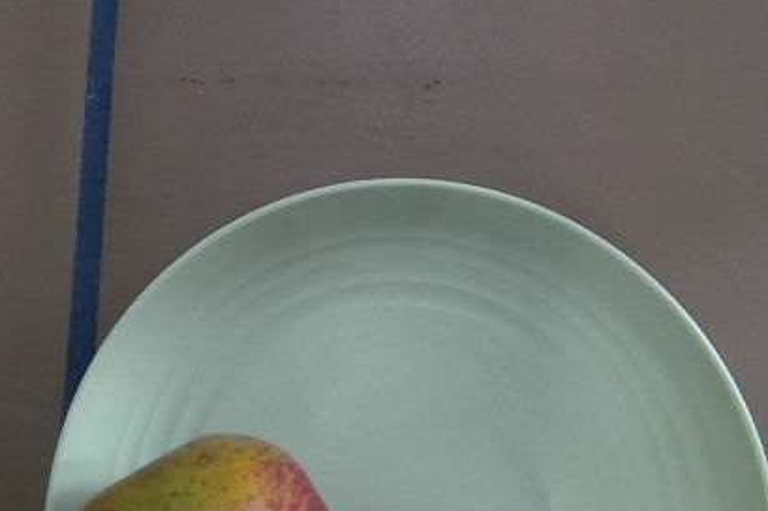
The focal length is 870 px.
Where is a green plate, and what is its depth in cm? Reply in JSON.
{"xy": [459, 357], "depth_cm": 29.7}
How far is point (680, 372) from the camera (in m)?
0.278
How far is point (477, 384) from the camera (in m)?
0.296
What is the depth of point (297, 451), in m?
0.293
